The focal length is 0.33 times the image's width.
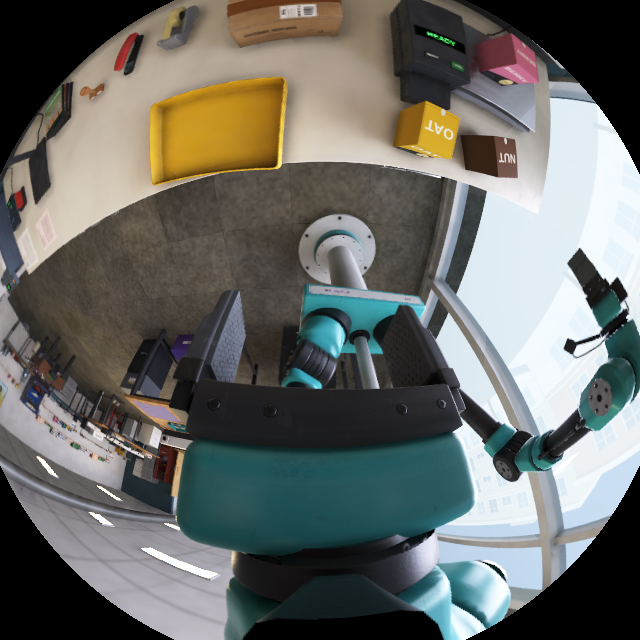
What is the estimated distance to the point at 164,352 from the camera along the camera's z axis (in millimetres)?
1928

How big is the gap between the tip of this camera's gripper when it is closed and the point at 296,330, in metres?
1.71

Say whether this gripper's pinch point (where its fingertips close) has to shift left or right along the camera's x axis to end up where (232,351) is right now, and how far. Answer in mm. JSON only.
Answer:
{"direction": "left", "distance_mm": 46}

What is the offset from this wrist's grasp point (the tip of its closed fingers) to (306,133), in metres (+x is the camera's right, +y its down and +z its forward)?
(-0.029, -0.408, 0.204)

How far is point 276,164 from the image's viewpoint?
37.8 centimetres

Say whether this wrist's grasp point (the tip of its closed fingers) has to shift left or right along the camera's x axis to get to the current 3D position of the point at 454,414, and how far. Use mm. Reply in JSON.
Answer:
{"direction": "right", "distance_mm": 51}

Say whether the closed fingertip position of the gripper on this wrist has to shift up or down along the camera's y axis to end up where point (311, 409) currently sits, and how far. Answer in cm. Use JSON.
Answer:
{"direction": "down", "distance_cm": 2.7}

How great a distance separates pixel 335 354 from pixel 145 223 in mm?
1700

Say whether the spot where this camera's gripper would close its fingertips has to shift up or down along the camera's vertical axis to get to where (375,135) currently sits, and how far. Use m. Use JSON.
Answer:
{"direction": "up", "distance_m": 0.417}

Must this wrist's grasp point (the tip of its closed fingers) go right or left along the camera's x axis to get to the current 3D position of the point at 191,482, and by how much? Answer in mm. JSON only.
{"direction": "left", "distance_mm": 33}

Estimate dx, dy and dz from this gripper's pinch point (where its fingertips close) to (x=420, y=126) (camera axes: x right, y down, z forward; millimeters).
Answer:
(180, -346, 103)

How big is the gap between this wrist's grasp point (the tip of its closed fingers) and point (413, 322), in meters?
0.06

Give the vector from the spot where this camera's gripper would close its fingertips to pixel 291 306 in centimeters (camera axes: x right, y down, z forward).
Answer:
(-23.9, -11.4, 163.3)

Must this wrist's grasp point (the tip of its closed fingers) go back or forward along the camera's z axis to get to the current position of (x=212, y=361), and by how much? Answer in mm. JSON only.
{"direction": "back", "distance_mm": 55}

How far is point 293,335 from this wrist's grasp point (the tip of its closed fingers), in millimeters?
1668

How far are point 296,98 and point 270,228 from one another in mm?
1083

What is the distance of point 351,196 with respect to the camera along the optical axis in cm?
119.0

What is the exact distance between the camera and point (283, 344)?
1.70 metres

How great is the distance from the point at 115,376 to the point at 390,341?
186.25 inches

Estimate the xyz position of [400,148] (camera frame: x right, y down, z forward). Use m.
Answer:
(0.183, -0.390, 0.346)
